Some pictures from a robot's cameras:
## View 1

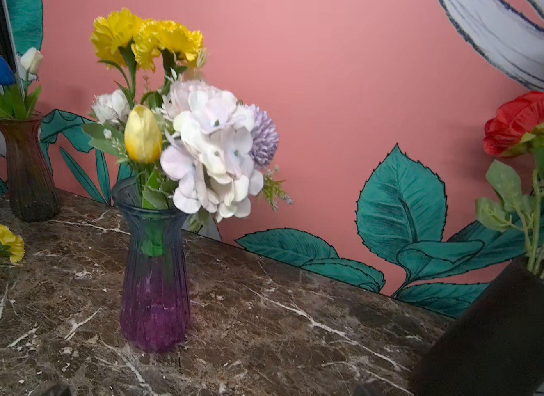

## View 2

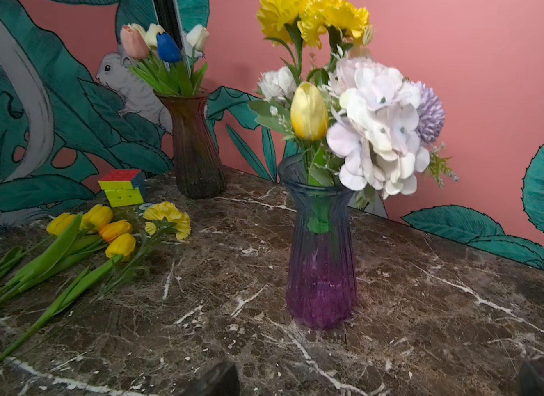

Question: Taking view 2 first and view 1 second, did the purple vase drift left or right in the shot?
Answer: left

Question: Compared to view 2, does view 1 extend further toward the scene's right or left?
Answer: right

